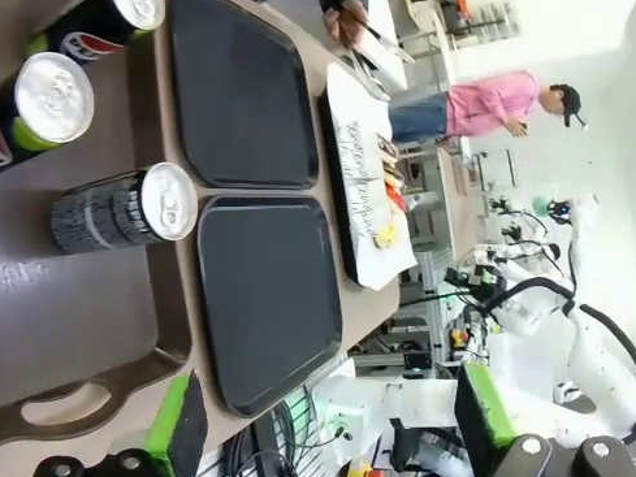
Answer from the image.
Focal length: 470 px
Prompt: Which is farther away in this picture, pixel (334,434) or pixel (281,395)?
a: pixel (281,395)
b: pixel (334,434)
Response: b

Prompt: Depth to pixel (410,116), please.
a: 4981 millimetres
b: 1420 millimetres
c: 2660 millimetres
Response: c

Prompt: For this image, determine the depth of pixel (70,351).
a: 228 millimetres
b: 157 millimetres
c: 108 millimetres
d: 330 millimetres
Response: d

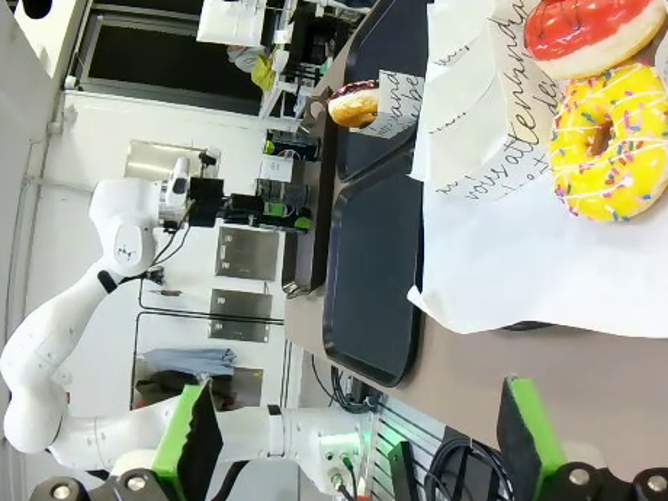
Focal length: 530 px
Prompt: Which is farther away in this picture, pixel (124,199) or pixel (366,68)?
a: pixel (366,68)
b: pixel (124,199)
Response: b

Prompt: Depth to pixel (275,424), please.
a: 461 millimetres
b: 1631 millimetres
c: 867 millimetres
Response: c

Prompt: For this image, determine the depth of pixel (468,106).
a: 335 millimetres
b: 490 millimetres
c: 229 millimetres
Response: a

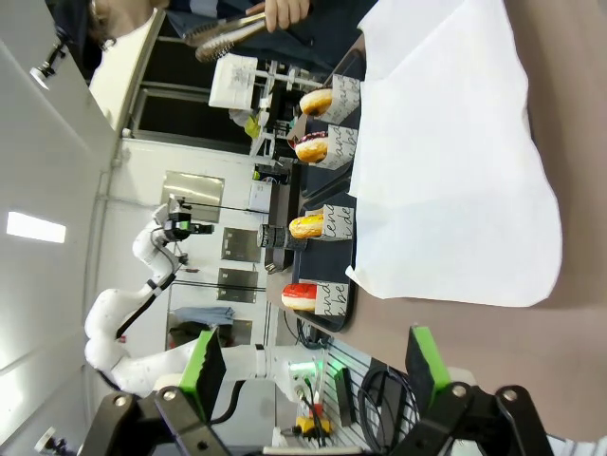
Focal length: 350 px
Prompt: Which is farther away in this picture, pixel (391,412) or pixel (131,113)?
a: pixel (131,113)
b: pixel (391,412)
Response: a

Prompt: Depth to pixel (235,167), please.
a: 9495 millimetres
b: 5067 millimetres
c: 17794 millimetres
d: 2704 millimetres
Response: d

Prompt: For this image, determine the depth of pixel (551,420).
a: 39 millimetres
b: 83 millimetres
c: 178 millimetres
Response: c

